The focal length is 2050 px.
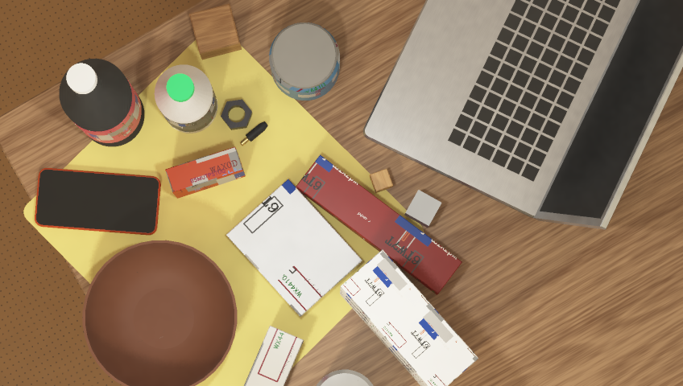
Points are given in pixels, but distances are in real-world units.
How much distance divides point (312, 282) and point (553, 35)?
15.97 inches

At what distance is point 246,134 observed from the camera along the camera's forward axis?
2403 millimetres

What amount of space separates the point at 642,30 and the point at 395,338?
1.569 ft

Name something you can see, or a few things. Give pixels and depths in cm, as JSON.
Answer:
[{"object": "box", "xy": [294, 248], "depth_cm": 237.1}, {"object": "phone", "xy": [97, 201], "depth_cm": 239.4}]

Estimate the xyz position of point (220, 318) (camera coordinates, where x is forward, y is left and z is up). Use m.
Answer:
(2.371, 0.140, -0.145)

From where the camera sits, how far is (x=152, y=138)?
2.41 m

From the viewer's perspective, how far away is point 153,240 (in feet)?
7.68

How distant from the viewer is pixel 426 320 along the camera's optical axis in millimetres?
2184

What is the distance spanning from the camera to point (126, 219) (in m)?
2.39

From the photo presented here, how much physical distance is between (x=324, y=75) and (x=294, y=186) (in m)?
0.14

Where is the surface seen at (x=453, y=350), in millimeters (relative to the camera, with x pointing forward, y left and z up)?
(2181, -119, -167)

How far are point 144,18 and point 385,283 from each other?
1068 mm

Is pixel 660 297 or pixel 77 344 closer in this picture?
pixel 660 297

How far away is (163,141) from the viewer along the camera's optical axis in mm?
2409

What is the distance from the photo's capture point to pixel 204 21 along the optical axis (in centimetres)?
237.3

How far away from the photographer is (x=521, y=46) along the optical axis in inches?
94.82

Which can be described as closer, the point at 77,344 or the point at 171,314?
the point at 171,314
